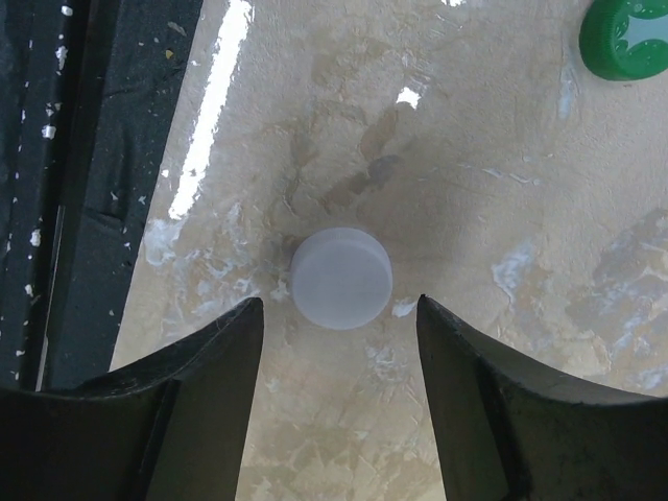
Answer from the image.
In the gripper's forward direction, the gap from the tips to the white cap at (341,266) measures 0.6 in.
